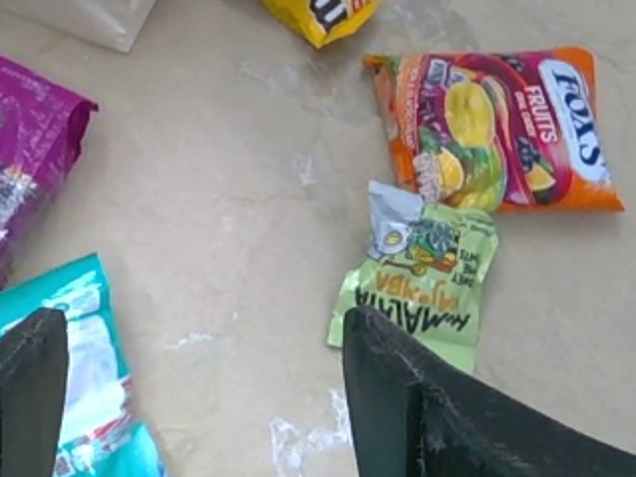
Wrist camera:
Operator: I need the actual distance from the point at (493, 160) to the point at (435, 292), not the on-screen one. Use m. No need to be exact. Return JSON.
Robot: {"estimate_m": 0.09}
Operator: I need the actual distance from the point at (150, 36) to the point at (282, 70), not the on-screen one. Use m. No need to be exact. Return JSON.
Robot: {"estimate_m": 0.09}
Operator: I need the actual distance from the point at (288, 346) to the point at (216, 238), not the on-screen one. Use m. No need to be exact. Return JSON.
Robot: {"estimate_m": 0.08}
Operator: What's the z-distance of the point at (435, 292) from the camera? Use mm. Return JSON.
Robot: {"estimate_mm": 477}
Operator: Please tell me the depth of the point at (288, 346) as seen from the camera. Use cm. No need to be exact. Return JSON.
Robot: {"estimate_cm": 47}
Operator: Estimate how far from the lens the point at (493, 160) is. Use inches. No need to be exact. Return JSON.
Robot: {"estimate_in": 20}
